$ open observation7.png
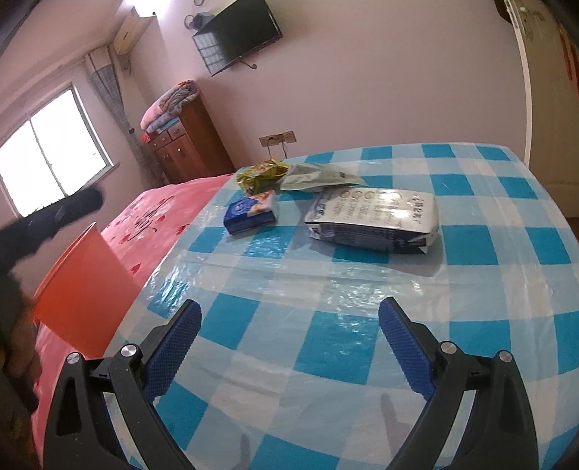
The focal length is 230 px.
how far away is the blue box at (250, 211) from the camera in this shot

11.9 inches

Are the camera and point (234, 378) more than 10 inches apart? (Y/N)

N

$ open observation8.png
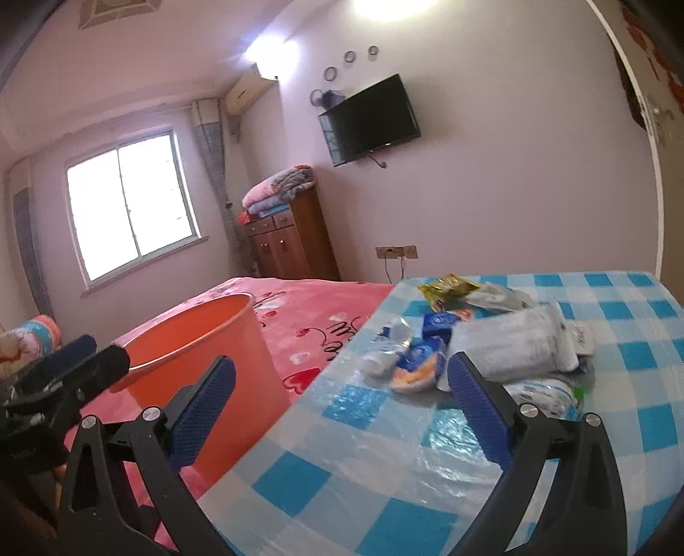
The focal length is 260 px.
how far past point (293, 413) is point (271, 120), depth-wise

74.7 inches

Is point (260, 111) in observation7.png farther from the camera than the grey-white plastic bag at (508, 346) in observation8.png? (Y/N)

Y

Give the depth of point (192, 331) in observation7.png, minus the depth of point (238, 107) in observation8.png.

-83.6 inches

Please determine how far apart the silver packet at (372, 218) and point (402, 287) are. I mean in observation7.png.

2.7 inches

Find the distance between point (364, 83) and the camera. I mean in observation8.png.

55.3 inches

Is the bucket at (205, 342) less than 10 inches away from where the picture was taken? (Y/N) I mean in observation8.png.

Y

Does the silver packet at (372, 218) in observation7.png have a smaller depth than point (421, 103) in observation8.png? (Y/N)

Y

